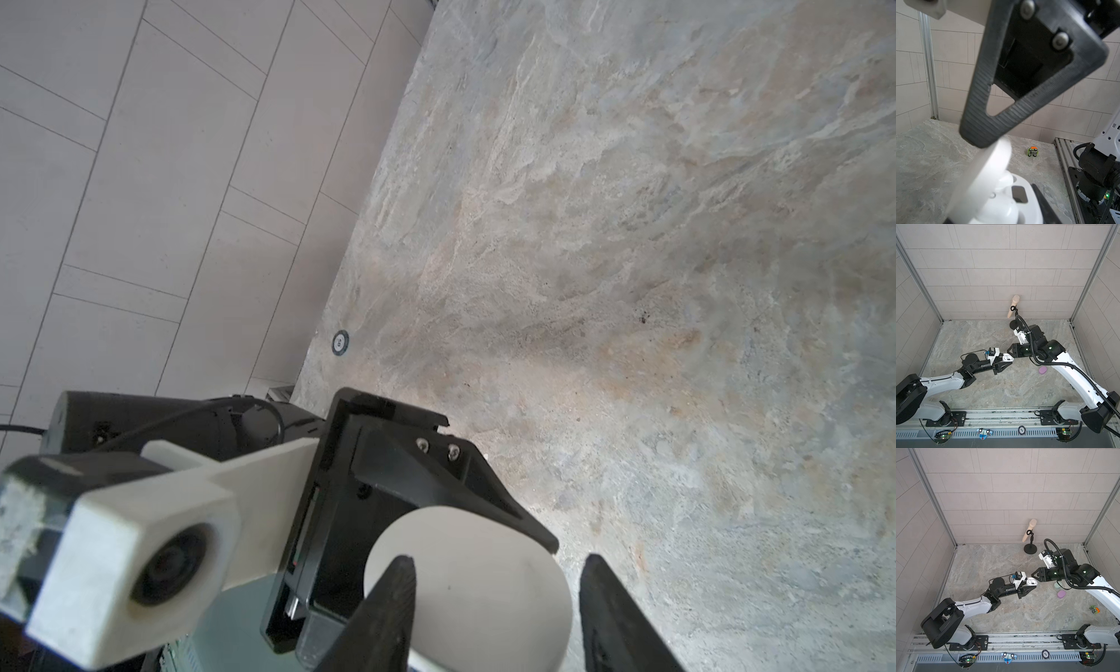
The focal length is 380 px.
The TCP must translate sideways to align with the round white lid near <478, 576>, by 0.2 cm left.
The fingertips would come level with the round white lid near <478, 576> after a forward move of 0.5 cm.
